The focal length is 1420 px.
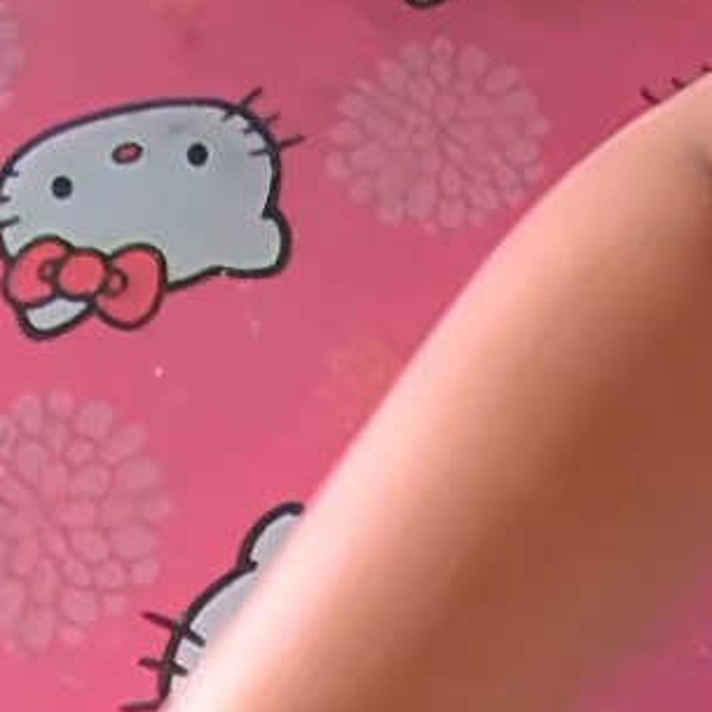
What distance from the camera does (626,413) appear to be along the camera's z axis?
0.941 ft

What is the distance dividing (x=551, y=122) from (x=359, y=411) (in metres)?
0.110

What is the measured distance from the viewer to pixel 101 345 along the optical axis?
0.380m

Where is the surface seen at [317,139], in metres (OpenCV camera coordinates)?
(-0.011, -0.064, 0.418)

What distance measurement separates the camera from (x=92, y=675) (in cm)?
34.0

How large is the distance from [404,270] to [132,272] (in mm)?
76

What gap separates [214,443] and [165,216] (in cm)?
7.2

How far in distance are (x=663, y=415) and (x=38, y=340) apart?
17.2cm

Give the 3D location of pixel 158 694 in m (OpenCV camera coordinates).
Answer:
(-0.047, 0.080, 0.339)

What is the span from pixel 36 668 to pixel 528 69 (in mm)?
226

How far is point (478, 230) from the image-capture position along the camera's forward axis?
0.405 meters

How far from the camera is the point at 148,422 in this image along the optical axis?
37.0 cm

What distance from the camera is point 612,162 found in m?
0.311

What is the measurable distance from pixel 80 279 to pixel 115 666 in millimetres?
108

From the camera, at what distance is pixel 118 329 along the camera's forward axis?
1.256 ft

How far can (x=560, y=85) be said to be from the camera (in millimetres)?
429

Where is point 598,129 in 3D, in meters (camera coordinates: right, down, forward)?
(0.071, -0.067, 0.424)

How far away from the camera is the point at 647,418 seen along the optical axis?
29.2 centimetres
